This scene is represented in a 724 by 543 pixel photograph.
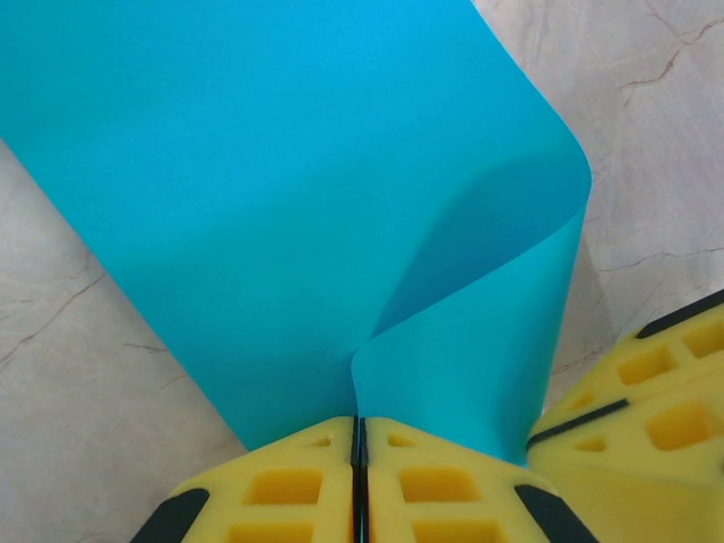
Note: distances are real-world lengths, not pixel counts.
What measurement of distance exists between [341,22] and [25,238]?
0.071 metres

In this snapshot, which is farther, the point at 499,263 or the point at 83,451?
the point at 499,263

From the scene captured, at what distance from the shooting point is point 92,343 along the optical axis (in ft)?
0.248

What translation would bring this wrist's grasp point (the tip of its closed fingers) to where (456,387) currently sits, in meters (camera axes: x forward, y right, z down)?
(0.008, 0.022, -0.009)

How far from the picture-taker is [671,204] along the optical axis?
134 millimetres

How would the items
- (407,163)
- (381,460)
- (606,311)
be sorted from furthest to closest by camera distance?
(606,311) > (407,163) > (381,460)

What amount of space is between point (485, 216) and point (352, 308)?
0.039 metres

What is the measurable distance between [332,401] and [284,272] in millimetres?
28

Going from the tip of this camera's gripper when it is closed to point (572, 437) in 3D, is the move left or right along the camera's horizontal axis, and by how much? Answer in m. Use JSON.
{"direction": "right", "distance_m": 0.040}

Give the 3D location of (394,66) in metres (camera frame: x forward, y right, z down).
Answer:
(0.096, 0.008, -0.045)

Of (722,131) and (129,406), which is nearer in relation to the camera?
(129,406)

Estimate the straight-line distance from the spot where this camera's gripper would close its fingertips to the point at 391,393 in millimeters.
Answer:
12

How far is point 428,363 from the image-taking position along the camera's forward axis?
0.323 feet

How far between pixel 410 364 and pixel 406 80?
6.2cm

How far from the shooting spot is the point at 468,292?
0.337 ft

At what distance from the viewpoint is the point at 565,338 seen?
0.387ft

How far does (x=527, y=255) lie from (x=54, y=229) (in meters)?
0.099

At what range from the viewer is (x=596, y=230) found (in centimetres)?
12.2

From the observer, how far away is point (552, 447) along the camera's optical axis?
84 mm

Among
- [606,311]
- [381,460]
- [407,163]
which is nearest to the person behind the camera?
[381,460]

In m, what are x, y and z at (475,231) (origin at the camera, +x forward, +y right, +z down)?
(0.103, 0.028, -0.010)

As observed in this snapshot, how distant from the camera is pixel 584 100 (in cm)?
11.9

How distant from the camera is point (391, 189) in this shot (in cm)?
9.5

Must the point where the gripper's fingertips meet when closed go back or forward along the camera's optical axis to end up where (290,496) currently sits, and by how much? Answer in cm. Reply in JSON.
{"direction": "back", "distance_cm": 2.1}

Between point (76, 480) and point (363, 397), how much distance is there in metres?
0.053

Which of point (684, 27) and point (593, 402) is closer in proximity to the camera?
point (593, 402)

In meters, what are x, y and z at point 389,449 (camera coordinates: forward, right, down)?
(0.073, 0.006, 0.029)
